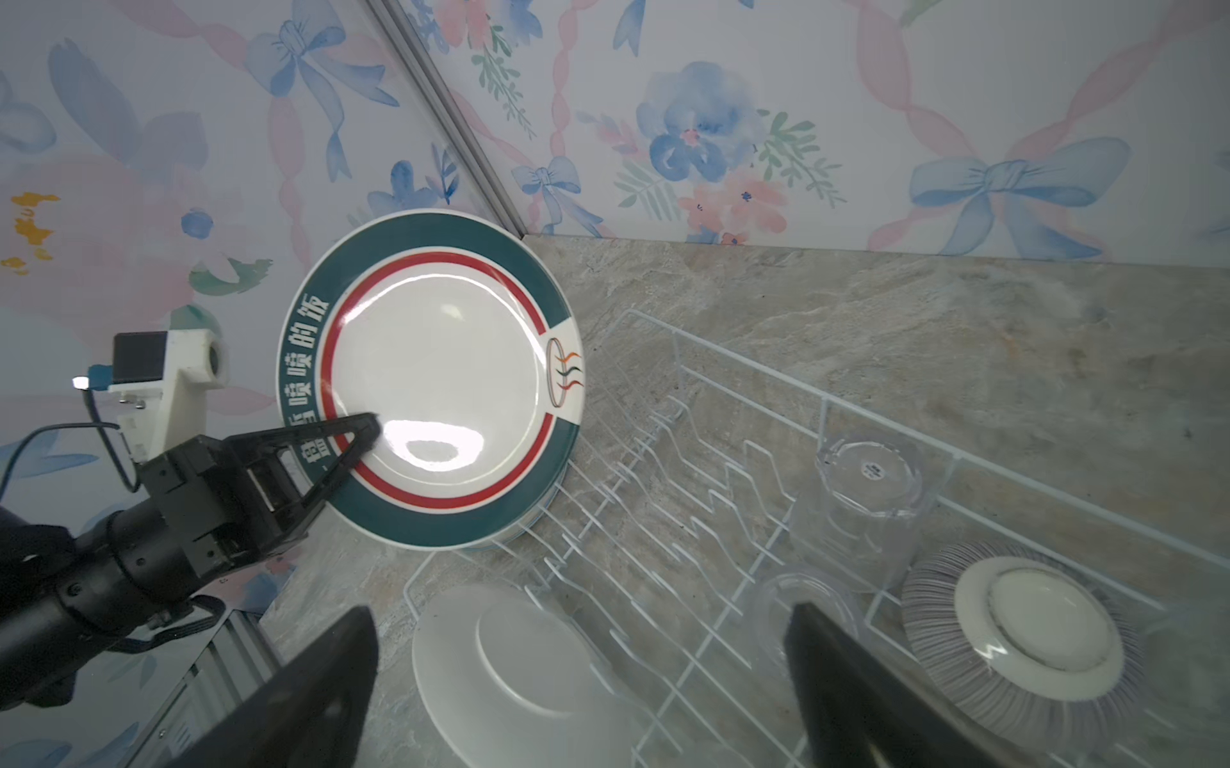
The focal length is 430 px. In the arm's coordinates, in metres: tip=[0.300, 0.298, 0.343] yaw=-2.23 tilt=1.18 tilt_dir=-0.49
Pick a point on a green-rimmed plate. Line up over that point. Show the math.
Green-rimmed plate: at (433, 379)
Spot straight below the gripper: (738, 715)
Gap right in the picture ≈ -0.135 m
Gap up in the picture ≈ 0.166 m
Picture right, in the arm's axes = (cos(yaw), sin(yaw)) = (cos(-2.23), sin(-2.23)) = (-0.612, -0.790)
Picture up, in the arm's axes = (-sin(yaw), cos(yaw)) = (0.790, -0.612)
Move = gap right × picture right + gap up × picture up = -0.135 × (-0.612, -0.790) + 0.166 × (0.790, -0.612) = (0.214, 0.005) m
Goal = tip + move = (0.300, 0.298) + (0.214, 0.005) = (0.514, 0.303) m
Length of the move = √(0.214² + 0.005²) = 0.214 m
Lined up before moving (within 0.02 m)? 0.214 ≥ 0.02, so no
